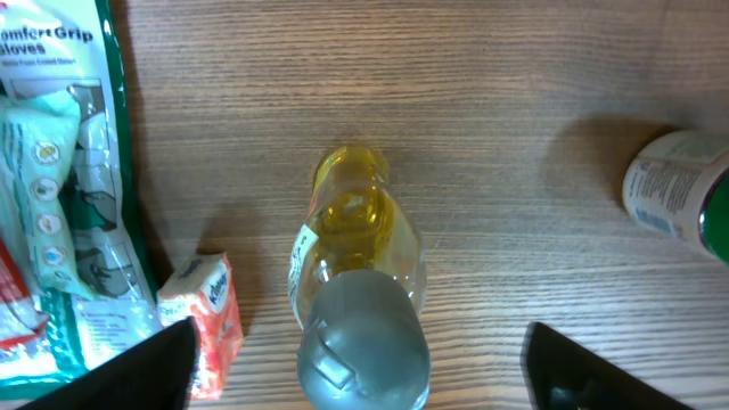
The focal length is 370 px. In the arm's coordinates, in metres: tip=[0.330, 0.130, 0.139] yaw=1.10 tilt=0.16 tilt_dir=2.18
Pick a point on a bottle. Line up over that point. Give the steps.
Bottle: at (677, 181)
Spot straight below the gripper: (360, 339)
Error right in the image ≈ 0.183 m
Error up in the image ≈ 0.016 m
Image right, in the arm's axes = (cos(yaw), sin(yaw)) = (cos(1.10), sin(1.10)) = (0.454, 0.891)
Image up, in the arm's axes = (-sin(yaw), cos(yaw)) = (-0.891, 0.454)
Move = error right * image right + error up * image up = 0.183 * (0.454, 0.891) + 0.016 * (-0.891, 0.454) = (0.069, 0.170) m
Goal = tip + move = (0.330, 0.130) + (0.069, 0.170) = (0.399, 0.300) m
Distance to move = sqrt(0.069^2 + 0.170^2) = 0.183 m
Lined up already (within 0.02 m)? 0.183 >= 0.02, so no
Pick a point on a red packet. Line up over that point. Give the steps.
Red packet: at (196, 295)
Spot straight below the gripper: (360, 339)
Error right in the image ≈ -0.082 m
Error up in the image ≈ -0.043 m (as if seen from straight overhead; perspective puts the point's pixel above the landing spot)
Image right, in the arm's axes = (cos(yaw), sin(yaw)) = (cos(1.10), sin(1.10)) = (0.454, 0.891)
Image up, in the arm's axes = (-sin(yaw), cos(yaw)) = (-0.891, 0.454)
Move = error right * image right + error up * image up = -0.082 * (0.454, 0.891) + (-0.043) * (-0.891, 0.454) = (0.001, -0.093) m
Goal = tip + move = (0.330, 0.130) + (0.001, -0.093) = (0.331, 0.037) m
Distance to move = sqrt(0.001^2 + (-0.093)^2) = 0.093 m
Lined up already (within 0.02 m)? 0.093 >= 0.02, so no
